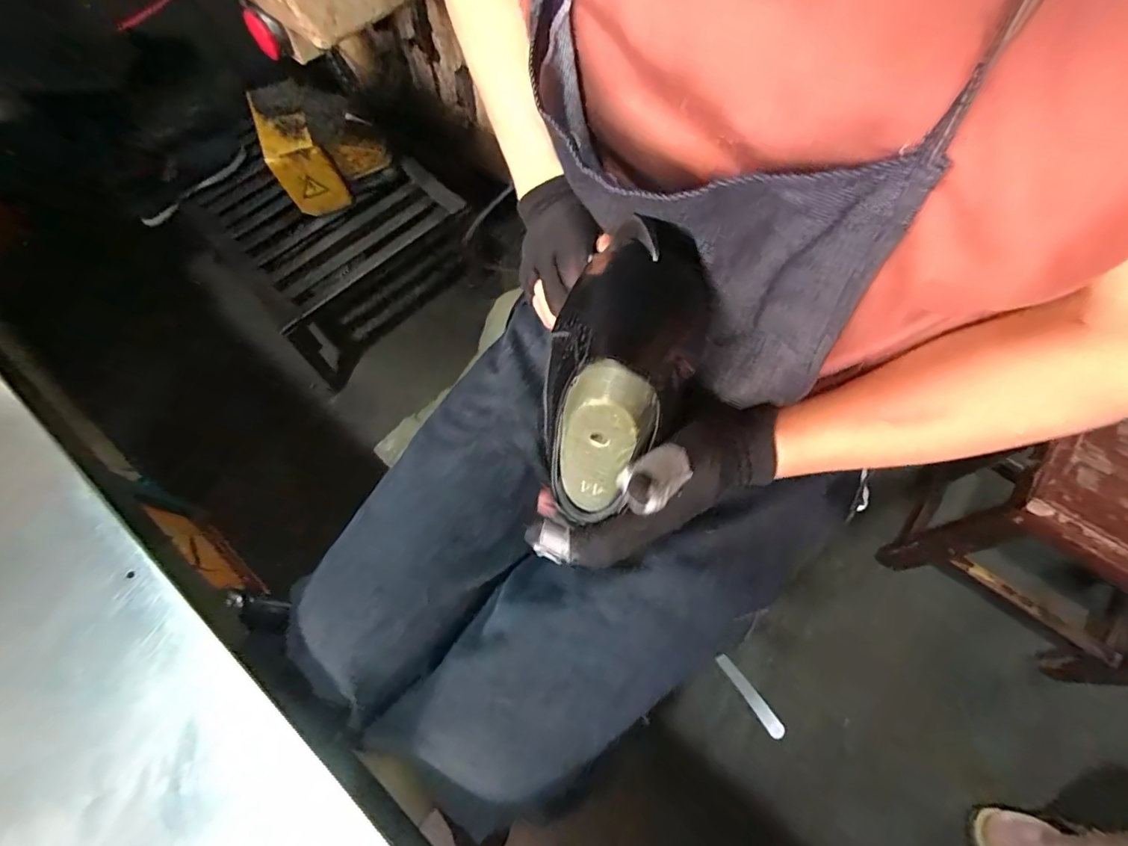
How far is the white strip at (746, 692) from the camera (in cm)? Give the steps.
Edges: (720, 655), (783, 738)
Real size ≈ 8.5 cm
Apparent size = sqrt((783 - 720)^2 + (738 - 655)^2) = 104 px
Focal length ≈ 510 px
Depth = focal length * real size / apparent size = 510 * 8.5 / 104 = 41.7 cm
